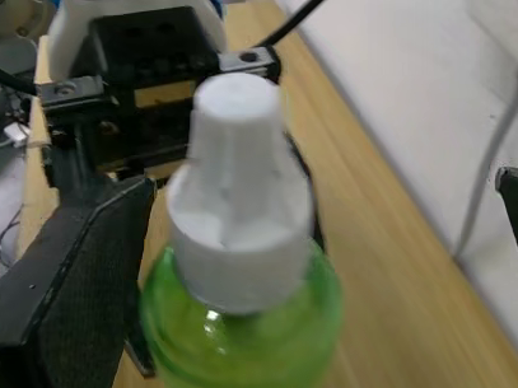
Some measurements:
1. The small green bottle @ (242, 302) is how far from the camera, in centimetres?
10.1 centimetres
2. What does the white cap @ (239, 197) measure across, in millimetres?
28 millimetres
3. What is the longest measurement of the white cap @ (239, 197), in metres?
0.049 metres
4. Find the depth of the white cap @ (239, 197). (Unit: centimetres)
9.2 centimetres
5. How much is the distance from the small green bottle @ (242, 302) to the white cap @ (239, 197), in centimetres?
2.4 centimetres
